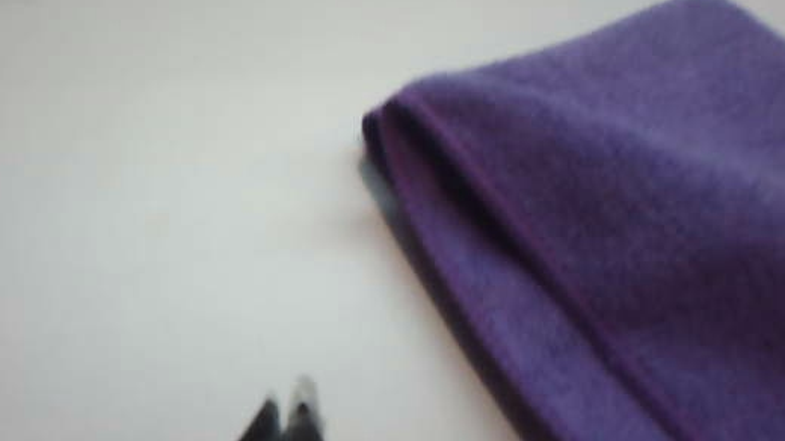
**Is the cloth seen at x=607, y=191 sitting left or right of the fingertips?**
right

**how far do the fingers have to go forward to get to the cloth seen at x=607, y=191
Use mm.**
approximately 75 millimetres

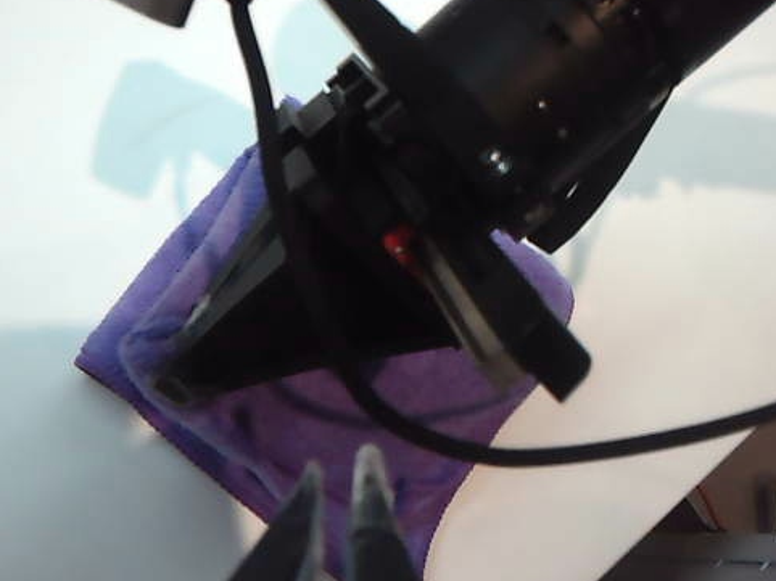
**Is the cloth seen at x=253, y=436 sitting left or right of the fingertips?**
left

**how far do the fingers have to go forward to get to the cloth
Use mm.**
approximately 133 millimetres

